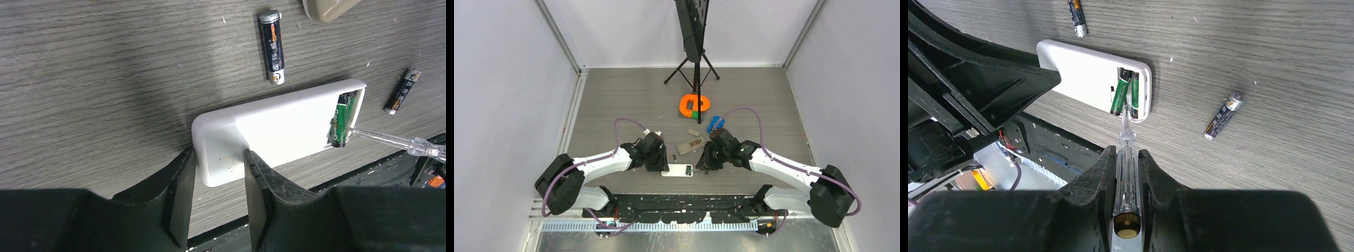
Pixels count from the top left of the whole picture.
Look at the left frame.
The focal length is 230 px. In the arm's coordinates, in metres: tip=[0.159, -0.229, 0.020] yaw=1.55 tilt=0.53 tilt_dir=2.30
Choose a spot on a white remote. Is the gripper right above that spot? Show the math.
White remote: at (273, 126)
Spot straight below the gripper: (218, 154)
Gap right in the picture: about 0.037 m
Gap up in the picture: about 0.017 m
Picture right, in the arm's axes = (cos(yaw), sin(yaw)) = (cos(1.55), sin(1.55)) = (0.021, 1.000)
Picture up, in the arm's axes = (-sin(yaw), cos(yaw)) = (-1.000, 0.021)
Move = gap right * picture right + gap up * picture up = 0.037 * (0.021, 1.000) + 0.017 * (-1.000, 0.021) = (-0.016, 0.037) m
Goal = tip + move = (0.159, -0.229) + (-0.016, 0.037) = (0.143, -0.192) m
Distance to move = sqrt((-0.016)^2 + 0.037^2) = 0.040 m
Lined up (within 0.02 m)? 0.040 >= 0.02, so no
